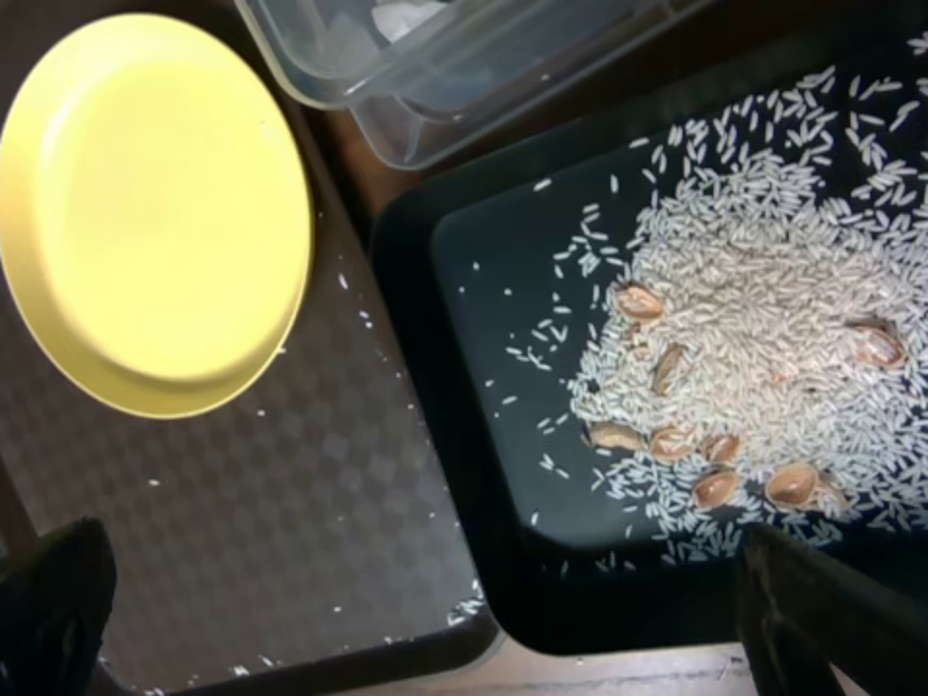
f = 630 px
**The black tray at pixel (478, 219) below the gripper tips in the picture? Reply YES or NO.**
NO

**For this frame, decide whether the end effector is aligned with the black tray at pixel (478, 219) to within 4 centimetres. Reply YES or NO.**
YES

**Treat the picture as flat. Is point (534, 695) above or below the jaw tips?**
below

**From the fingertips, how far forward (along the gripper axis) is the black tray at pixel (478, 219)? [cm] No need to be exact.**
18 centimetres

